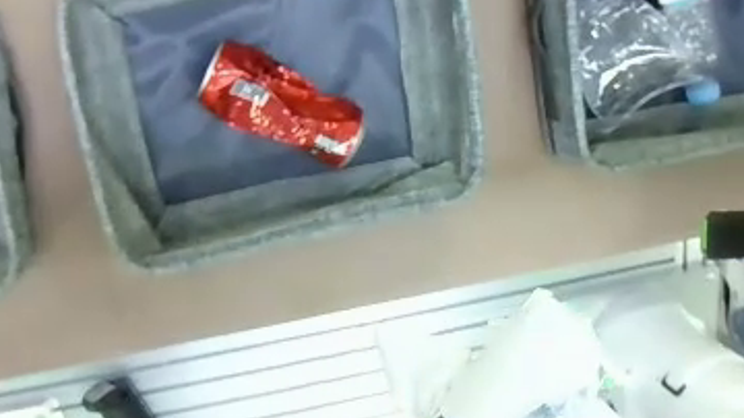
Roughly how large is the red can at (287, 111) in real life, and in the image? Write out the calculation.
Real size ~ 12.4 cm
Endpoints: (210, 68), (355, 150)
Apparent size = sqrt((355 - 210)**2 + (150 - 68)**2) = 167 px
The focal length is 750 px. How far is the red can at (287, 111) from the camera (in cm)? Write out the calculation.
Distance = focal length * real size / apparent size = 750 * 12.4 / 167 = 55.7 cm
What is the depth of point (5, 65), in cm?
49.9
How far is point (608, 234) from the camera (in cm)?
70.2
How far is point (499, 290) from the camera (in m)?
0.843
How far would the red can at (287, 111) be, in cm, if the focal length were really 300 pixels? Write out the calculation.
Distance = focal length * real size / apparent size = 300 * 12.4 / 167 = 22.3 cm
